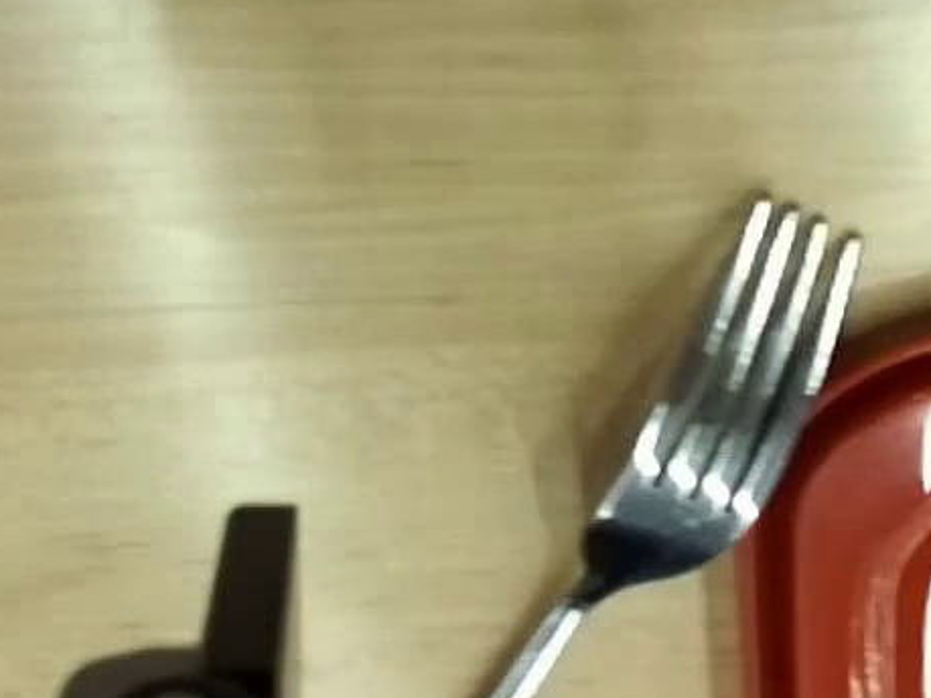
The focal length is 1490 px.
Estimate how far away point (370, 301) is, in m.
0.247
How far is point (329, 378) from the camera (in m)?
0.253
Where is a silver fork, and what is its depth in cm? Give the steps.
Position in the image: (690, 490)
Endpoints: (607, 489), (721, 552)
Size in the image = sqrt((721 - 607)**2 + (552 - 489)**2) = 130 px
Actual size ~ 2.2 cm
Depth = focal length * actual size / size in the image = 1490 * 2.2 / 130 = 25.2 cm
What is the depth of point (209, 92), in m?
0.228
